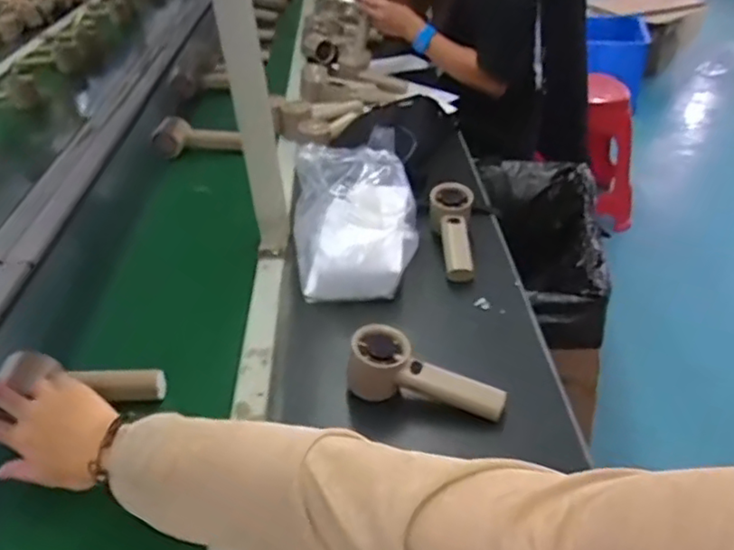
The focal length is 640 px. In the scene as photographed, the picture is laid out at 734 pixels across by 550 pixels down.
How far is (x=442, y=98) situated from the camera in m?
1.341

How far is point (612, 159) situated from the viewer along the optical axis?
7.388 ft

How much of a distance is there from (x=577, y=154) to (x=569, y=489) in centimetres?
208.6

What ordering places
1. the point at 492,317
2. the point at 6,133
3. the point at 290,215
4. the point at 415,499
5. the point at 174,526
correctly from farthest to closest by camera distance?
the point at 6,133, the point at 290,215, the point at 492,317, the point at 174,526, the point at 415,499

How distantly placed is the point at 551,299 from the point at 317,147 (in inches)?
17.34

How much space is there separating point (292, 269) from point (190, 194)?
12.00 inches

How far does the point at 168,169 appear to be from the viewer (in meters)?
1.141

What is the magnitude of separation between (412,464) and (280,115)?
901 mm

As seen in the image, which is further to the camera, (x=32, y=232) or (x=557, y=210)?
(x=557, y=210)

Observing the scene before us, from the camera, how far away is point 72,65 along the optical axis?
5.060 feet

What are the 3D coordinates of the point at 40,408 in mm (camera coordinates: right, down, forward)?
(-278, 114, 569)

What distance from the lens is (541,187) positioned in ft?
4.465

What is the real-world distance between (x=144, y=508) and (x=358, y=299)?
0.352 meters

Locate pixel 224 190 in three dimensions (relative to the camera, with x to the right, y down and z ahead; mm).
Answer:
(-230, -139, 1067)

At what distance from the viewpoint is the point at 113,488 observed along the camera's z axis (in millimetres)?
502

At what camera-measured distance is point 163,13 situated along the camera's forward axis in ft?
6.899

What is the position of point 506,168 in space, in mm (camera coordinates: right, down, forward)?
(302, -229, 1368)

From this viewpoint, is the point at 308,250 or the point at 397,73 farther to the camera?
the point at 397,73

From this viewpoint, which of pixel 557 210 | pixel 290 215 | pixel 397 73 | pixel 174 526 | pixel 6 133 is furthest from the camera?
pixel 6 133

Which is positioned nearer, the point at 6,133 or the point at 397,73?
the point at 397,73

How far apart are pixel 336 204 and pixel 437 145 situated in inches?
15.18

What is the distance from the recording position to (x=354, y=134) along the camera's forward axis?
112.6cm

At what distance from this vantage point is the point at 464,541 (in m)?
0.306
